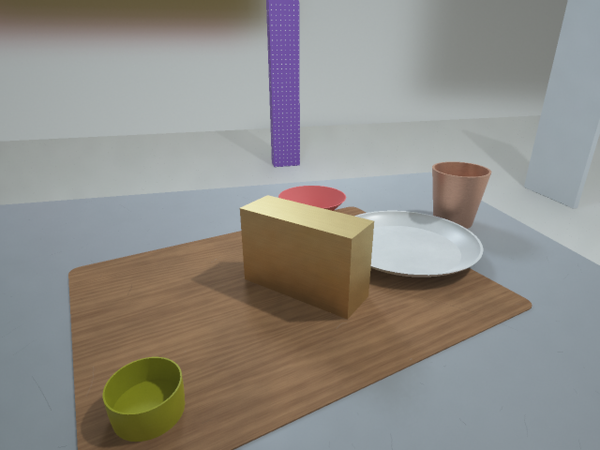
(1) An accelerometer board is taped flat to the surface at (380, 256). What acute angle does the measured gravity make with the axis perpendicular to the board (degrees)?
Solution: 0
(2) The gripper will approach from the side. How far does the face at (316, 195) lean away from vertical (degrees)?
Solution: 43
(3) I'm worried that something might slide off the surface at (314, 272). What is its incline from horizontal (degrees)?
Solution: 90
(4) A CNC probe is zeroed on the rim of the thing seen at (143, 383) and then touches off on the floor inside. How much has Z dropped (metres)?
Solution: 0.021
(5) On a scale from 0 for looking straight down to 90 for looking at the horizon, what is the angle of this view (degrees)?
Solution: 66
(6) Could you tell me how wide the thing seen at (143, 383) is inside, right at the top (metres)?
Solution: 0.051
